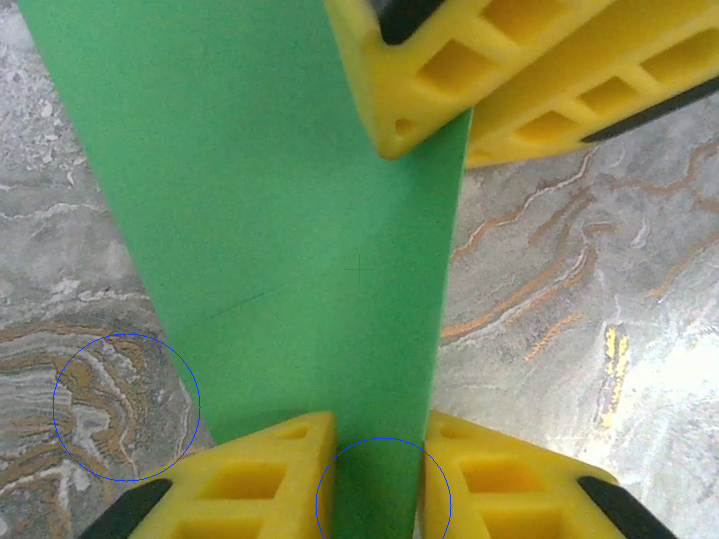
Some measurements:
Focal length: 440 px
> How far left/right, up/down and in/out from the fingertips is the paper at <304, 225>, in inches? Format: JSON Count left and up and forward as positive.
{"left_in": 0.6, "up_in": 1.4, "forward_in": 1.2}
